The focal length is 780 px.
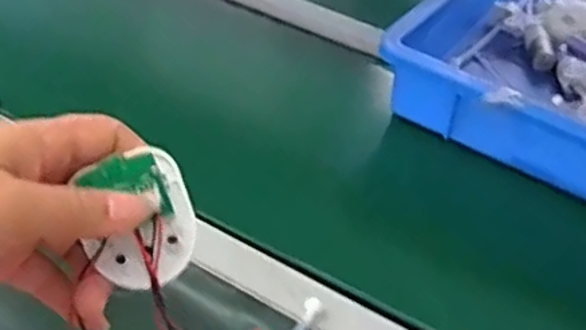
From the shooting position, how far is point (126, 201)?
324 millimetres

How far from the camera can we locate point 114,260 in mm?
339

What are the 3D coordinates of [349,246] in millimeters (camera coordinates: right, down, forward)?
(61, 88, 842)

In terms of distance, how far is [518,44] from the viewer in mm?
837

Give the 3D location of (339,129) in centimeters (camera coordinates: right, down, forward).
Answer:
(5.2, -3.8, 85.3)

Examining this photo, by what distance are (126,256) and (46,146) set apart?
0.06 metres

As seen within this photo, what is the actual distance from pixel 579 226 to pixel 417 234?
0.534 ft

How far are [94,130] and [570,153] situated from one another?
44.4cm

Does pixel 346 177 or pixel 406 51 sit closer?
pixel 406 51

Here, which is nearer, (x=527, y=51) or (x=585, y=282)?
(x=585, y=282)

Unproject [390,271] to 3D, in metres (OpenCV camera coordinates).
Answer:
(0.103, 0.112, 0.812)

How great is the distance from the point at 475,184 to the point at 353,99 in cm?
16.1

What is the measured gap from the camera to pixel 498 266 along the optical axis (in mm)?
748

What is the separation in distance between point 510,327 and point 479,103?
0.725ft

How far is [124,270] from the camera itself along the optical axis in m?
0.34

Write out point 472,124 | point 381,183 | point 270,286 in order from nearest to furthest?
point 270,286 < point 472,124 < point 381,183

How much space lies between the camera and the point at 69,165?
32.7 cm

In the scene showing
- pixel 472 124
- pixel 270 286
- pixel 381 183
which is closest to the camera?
pixel 270 286

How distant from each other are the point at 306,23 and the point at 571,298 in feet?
1.37

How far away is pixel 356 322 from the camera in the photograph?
1.847ft

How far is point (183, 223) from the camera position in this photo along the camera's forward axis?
0.34m

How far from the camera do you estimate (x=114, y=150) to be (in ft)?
1.11

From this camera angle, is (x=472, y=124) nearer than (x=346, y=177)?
Yes
